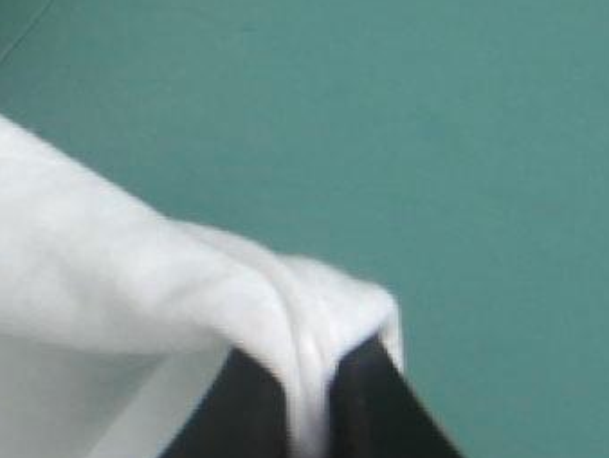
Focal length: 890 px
* **camera depth of point (472,166):** 9.9 inches
* **camera depth of point (424,361):** 9.7 inches
* **camera depth of point (200,85):** 9.4 inches
